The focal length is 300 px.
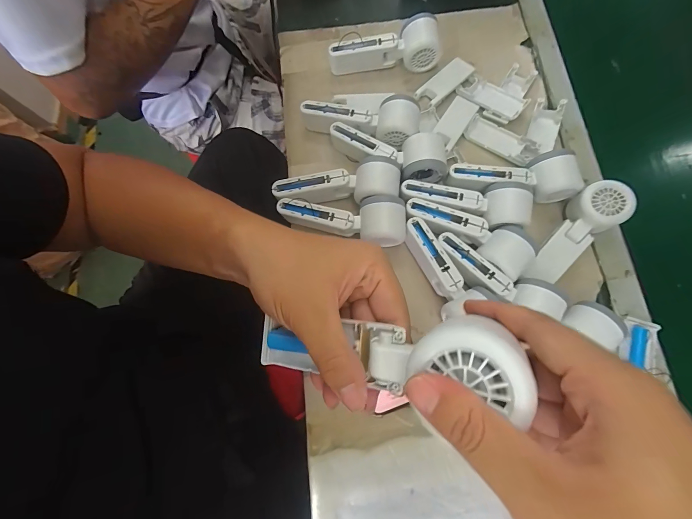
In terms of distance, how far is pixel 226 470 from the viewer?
1.228 ft

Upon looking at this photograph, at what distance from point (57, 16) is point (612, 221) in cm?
69.1

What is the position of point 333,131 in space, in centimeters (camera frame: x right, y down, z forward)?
(-1.7, -18.0, 42.7)

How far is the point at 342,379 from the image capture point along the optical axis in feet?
0.566

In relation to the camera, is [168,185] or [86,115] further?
[86,115]

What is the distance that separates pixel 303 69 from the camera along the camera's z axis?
1.635 feet

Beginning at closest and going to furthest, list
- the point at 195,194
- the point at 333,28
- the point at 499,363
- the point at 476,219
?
1. the point at 499,363
2. the point at 195,194
3. the point at 476,219
4. the point at 333,28

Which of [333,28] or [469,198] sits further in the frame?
[333,28]

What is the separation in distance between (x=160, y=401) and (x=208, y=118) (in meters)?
0.539

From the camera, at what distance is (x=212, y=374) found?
1.384ft

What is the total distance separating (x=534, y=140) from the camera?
442mm

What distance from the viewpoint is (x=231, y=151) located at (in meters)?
0.532

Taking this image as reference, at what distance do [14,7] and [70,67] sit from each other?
0.059 m

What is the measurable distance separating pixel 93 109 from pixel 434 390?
22.77 inches

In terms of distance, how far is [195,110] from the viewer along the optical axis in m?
0.622

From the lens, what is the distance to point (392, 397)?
36.7cm

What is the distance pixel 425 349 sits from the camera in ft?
0.491

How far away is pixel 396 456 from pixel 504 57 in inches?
23.39

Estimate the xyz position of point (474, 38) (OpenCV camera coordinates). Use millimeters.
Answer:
(205, -355, 489)

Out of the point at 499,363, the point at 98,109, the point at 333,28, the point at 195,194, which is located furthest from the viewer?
the point at 333,28

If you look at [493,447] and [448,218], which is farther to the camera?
[448,218]

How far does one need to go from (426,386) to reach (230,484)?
35.5 cm

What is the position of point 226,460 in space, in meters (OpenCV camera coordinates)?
(-0.149, 0.252, 0.381)
